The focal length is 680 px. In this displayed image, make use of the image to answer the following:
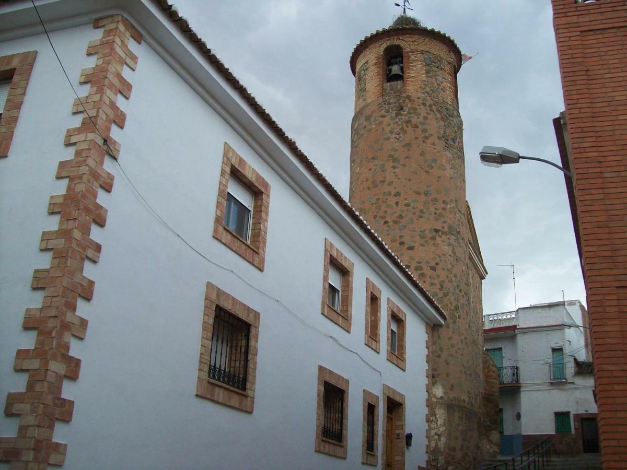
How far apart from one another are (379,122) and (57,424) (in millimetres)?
16267

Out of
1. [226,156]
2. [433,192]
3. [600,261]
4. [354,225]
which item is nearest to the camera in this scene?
[600,261]

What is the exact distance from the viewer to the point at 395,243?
19688 millimetres

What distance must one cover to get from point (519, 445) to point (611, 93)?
870 inches

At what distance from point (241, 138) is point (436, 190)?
10.5 meters

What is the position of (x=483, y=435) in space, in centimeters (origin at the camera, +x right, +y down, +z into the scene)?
(523, 618, 2088)

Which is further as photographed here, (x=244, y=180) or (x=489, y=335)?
(x=489, y=335)

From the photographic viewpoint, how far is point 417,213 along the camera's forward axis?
19.9 meters

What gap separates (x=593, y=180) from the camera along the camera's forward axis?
26.6 ft

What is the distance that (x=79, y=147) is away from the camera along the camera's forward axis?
25.3 feet

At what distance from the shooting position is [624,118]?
8312 mm

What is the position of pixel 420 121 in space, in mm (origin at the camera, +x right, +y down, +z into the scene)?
(3290, -3483, 20859)

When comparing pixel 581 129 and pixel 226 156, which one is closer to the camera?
pixel 581 129

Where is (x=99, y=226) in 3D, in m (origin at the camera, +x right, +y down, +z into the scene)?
(-2.40, -0.09, 7.58)

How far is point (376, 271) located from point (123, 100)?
8.74m

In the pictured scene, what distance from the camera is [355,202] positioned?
2092cm

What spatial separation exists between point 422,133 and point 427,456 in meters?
9.44

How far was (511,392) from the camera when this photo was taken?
33031 millimetres

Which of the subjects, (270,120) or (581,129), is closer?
(581,129)

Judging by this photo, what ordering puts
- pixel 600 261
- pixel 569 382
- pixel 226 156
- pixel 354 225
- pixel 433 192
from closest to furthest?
pixel 600 261, pixel 226 156, pixel 354 225, pixel 433 192, pixel 569 382

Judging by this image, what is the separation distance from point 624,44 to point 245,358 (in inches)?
266

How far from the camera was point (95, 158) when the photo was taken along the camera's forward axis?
768 cm

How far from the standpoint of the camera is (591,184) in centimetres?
810
